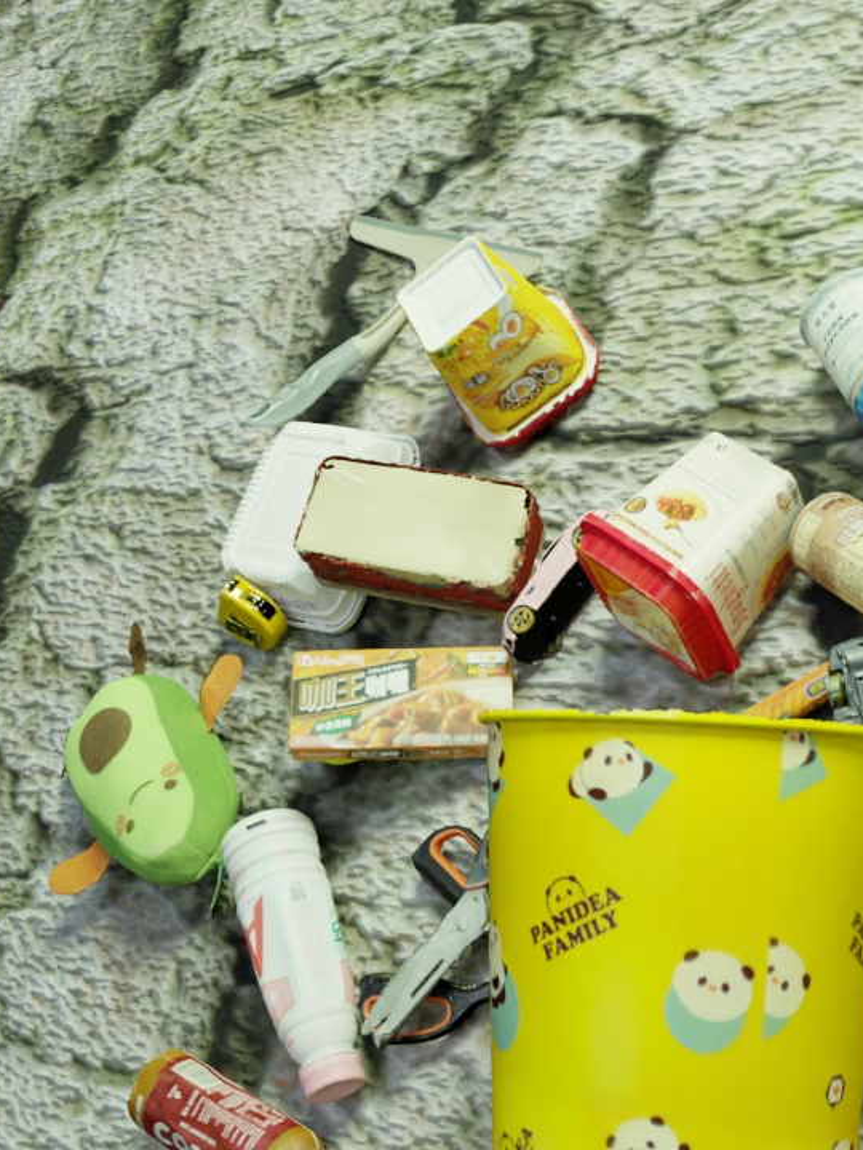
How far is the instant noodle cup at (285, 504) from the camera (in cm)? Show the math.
Edges: (371, 430), (292, 627)
True size ≈ 16.9 cm
Size in pixels = √((371 − 292)² + (627 − 430)²) = 212 px
Focal length ≈ 1470 px
Distance = focal length × true size ÷ size in pixels = 1470 × 16.9 ÷ 212 = 117.2 cm
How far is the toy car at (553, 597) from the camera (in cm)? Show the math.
Edges: (578, 560), (513, 659)
True size ≈ 8.3 cm
Size in pixels = √((578 − 513)² + (659 − 560)²) = 118 px
Distance = focal length × true size ÷ size in pixels = 1470 × 8.3 ÷ 118 = 103.4 cm
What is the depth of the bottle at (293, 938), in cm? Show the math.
Edges: (259, 811), (339, 1099)
True size ≈ 20.4 cm
Size in pixels = √((339 − 259)² + (1099 − 811)²) = 299 px
Distance = focal length × true size ÷ size in pixels = 1470 × 20.4 ÷ 299 = 100.3 cm
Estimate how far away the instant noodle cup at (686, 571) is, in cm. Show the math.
Edges: (758, 454), (633, 634)
True size ≈ 14.3 cm
Size in pixels = √((758 − 633)² + (634 − 454)²) = 219 px
Distance = focal length × true size ÷ size in pixels = 1470 × 14.3 ÷ 219 = 96.0 cm
